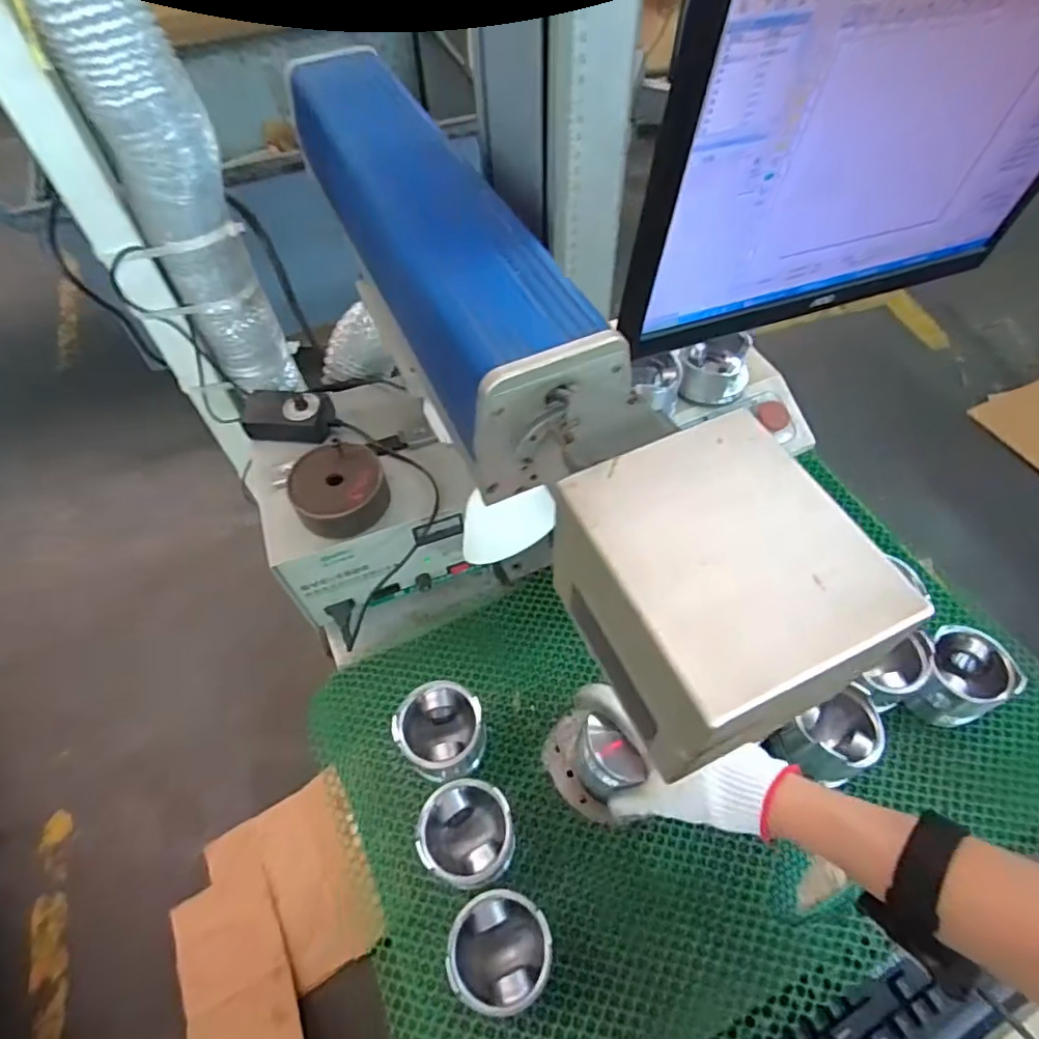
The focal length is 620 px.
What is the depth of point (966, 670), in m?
0.555
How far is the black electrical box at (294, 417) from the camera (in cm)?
64.8
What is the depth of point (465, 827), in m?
0.483
